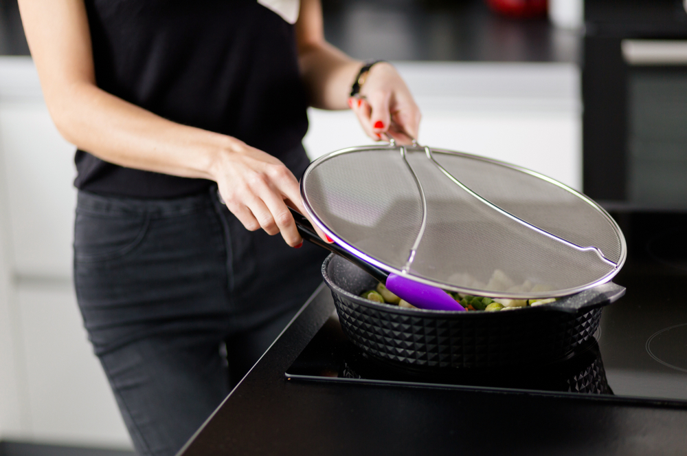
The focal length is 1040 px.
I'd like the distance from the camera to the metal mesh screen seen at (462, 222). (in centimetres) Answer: The distance between the lens and the metal mesh screen seen at (462, 222) is 91.2 centimetres.
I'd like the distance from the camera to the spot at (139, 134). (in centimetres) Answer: The distance between the lens and the spot at (139, 134) is 102.8 centimetres.
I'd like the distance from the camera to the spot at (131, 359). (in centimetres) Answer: The distance between the lens and the spot at (131, 359) is 119.2 centimetres.
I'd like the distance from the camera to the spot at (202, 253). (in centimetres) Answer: The distance between the lens and the spot at (202, 253) is 121.3 centimetres.
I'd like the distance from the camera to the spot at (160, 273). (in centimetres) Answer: The distance between the lens and the spot at (160, 273) is 121.6 centimetres.
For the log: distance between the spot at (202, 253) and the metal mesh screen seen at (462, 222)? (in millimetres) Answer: From the spot at (202, 253) to the metal mesh screen seen at (462, 222) it is 406 millimetres.
